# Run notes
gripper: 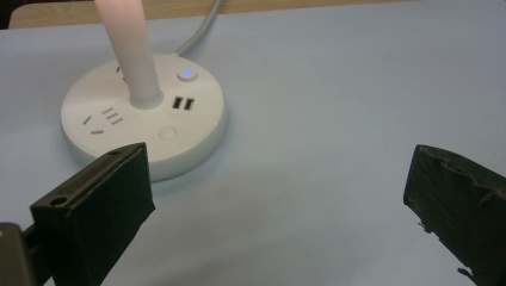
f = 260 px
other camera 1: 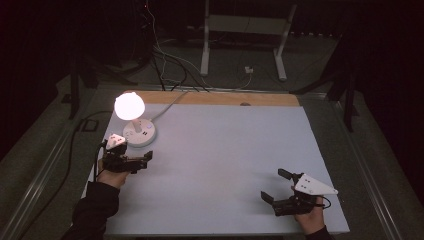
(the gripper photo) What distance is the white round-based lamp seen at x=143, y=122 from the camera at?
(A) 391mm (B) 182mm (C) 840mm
B
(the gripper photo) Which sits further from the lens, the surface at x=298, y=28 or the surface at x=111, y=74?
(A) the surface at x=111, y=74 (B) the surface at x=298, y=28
B
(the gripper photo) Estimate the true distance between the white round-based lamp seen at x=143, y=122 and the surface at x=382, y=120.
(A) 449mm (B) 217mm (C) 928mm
B
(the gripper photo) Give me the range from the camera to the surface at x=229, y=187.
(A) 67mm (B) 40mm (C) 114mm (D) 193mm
D
